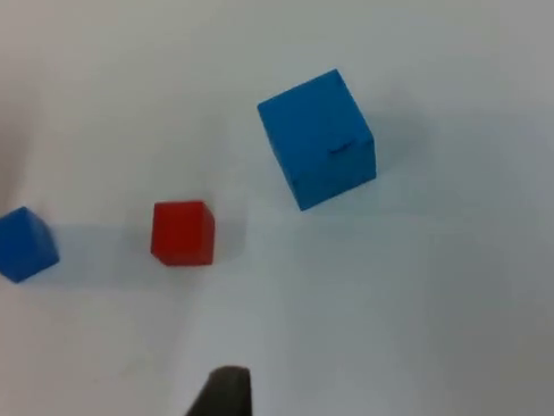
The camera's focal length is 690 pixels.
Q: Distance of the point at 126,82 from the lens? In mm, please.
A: The point at 126,82 sits about 470 mm away.
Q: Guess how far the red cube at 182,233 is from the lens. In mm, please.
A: 385 mm or so.
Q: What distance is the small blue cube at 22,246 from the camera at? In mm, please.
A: Somewhere near 398 mm.
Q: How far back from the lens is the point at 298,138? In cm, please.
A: 37.4 cm or so.
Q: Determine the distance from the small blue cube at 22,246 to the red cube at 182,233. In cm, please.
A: Roughly 9.4 cm.
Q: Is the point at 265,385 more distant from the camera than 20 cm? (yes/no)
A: yes
